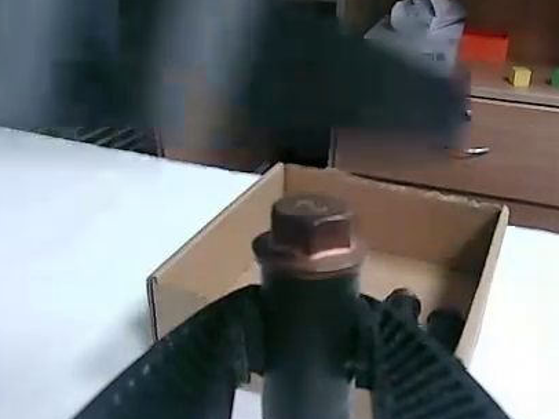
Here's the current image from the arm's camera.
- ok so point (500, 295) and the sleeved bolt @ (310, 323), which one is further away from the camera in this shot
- Point (500, 295).
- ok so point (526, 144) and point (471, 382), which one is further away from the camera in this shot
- Point (526, 144).
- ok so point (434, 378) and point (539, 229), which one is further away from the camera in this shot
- Point (539, 229).
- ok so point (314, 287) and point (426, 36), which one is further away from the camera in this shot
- Point (426, 36).
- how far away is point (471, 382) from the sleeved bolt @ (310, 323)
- 3.3cm.
